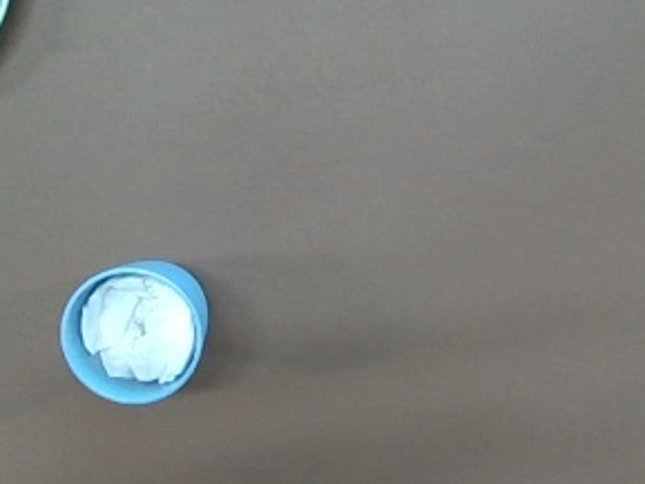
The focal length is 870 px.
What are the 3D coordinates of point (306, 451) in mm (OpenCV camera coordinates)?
(-11, 148, 599)

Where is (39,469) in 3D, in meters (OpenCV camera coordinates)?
(-0.199, 0.160, 0.599)

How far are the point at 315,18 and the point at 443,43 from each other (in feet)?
0.272

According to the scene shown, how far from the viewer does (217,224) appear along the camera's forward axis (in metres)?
0.581

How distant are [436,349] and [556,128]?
168mm

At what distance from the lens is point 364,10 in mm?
566

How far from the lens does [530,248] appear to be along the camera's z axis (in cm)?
58.4

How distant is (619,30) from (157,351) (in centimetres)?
35.7

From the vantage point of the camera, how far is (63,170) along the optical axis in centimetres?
57.6

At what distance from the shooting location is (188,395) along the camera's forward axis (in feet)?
1.949

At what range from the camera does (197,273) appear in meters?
0.585

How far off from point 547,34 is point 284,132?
0.595 ft

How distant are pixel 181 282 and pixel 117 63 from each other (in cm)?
15.8

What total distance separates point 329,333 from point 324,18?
20.5 centimetres

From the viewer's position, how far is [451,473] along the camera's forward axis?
0.601 m

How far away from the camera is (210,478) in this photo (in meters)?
0.601

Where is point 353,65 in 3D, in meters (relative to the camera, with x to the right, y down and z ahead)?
(0.021, -0.112, 0.570)

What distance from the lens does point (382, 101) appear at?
573mm
